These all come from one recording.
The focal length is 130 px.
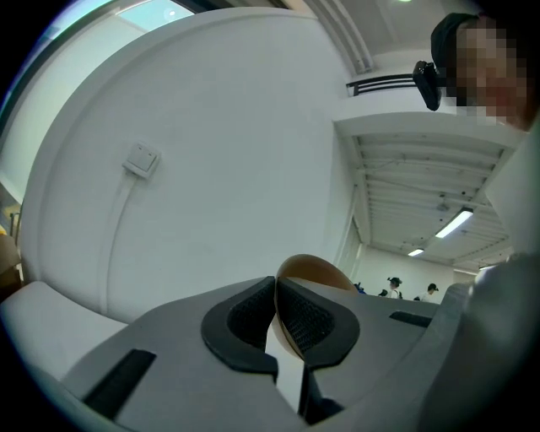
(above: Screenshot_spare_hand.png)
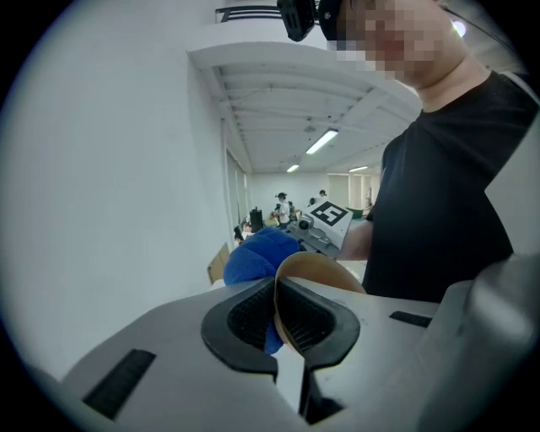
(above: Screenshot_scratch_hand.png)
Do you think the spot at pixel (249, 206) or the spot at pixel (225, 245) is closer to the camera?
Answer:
The spot at pixel (225, 245).
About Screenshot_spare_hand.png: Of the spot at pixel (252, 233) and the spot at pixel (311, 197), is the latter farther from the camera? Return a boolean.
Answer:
True
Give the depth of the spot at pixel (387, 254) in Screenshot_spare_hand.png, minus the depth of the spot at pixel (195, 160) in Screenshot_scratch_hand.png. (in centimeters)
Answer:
269.2 cm.
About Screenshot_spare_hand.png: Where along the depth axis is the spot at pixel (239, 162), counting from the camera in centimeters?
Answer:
46.9 cm.
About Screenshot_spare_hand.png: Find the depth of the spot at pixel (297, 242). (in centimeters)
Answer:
82.8 cm.
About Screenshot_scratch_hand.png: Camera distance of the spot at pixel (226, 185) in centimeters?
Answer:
167.2 cm.
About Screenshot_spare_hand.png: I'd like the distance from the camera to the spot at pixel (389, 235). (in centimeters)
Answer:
309.7 cm.
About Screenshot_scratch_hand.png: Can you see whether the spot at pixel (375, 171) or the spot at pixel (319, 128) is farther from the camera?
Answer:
The spot at pixel (375, 171).
